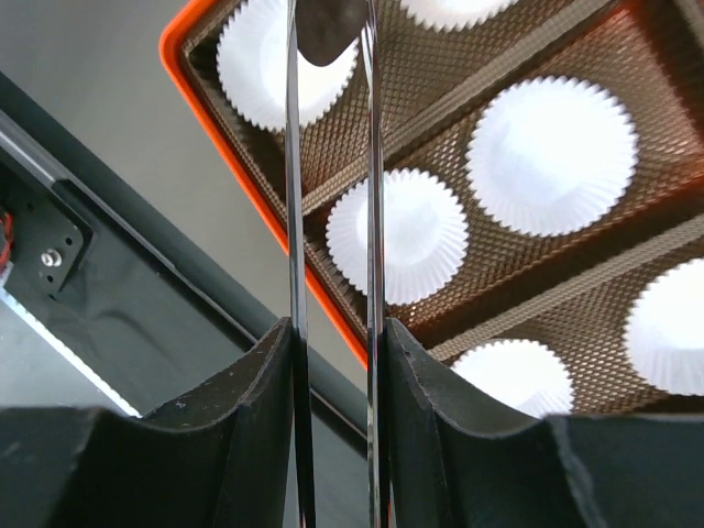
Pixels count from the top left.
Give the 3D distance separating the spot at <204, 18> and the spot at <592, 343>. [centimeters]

26.7 centimeters.

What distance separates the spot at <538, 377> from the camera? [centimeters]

22.8 centimeters.

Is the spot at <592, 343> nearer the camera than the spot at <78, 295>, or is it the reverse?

The spot at <592, 343>.

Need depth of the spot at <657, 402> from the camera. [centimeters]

23.6 centimeters.

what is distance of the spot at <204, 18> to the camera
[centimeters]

20.8 centimeters.

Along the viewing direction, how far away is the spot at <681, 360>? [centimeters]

21.3 centimeters.

